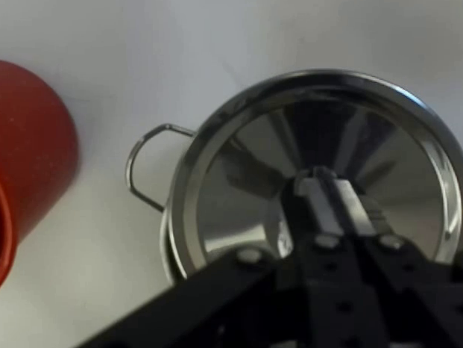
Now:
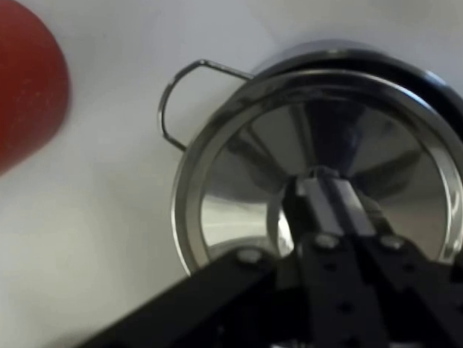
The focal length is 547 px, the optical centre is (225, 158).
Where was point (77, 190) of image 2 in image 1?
[91, 239]
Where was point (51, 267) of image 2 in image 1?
[68, 310]
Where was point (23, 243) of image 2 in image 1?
[40, 289]
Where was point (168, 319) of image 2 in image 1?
on the gripper
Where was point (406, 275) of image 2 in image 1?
on the gripper
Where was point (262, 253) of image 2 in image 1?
on the gripper
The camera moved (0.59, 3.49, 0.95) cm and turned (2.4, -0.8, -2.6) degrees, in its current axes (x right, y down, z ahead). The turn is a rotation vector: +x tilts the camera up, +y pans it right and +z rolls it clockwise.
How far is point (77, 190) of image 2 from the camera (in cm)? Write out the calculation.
Match in image 1: (91, 239)
Lens distortion: small
Corrected for the turn = (91, 239) rotated by (-2.4, 0.8, 2.6) degrees = (94, 256)
Disparity in y = 256 − 190 = 66 px
Pixels from centre = 256 − 158 = 98 px
Depth = (focal length × move down − pixels from centre × move ahead) / disparity = (547 × 3.49 − 98 × 0.95) / 66 = (1909.03 − 93.1) / 66 = 1815.93 / 66 = 27.5 cm
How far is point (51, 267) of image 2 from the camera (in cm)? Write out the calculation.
Match in image 1: (68, 310)
Lens distortion: small
Corrected for the turn = (68, 310) rotated by (-2.4, 0.8, 2.6) degrees = (67, 327)
Disparity in y = 327 − 267 = 60 px
Pixels from centre = 327 − 158 = 169 px
Depth = (focal length × move down − pixels from centre × move ahead) / disparity = (547 × 3.49 − 169 × 0.95) / 60 = (1909.03 − 160.55) / 60 = 1748.48 / 60 = 29.1 cm
